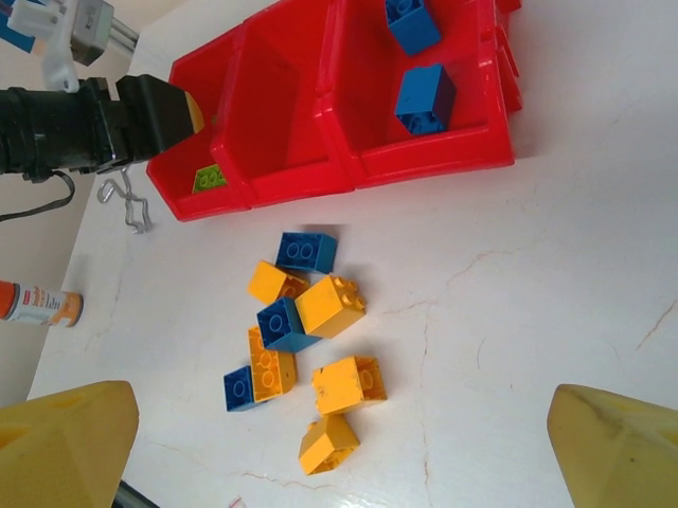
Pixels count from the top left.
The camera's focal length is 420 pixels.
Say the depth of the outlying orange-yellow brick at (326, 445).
about 11 inches
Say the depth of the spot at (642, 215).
about 9 inches
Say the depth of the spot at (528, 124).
about 11 inches
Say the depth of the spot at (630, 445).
about 3 inches
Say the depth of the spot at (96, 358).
about 22 inches
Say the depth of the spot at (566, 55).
about 11 inches
